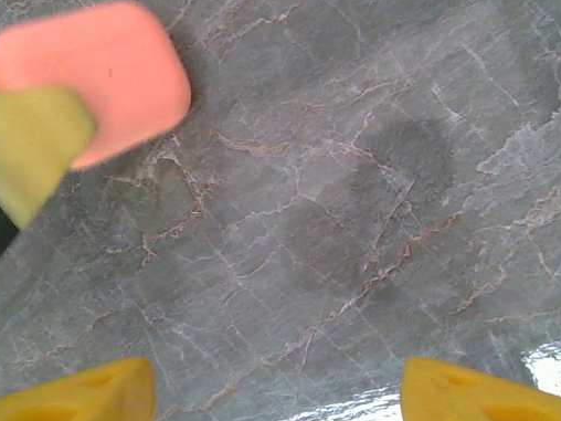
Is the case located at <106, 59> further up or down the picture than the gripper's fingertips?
The case located at <106, 59> is further up in the picture.

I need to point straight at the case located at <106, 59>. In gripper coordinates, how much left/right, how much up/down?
It's 53 millimeters to the left and 58 millimeters up.

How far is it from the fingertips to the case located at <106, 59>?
The case located at <106, 59> is 106 millimeters away.

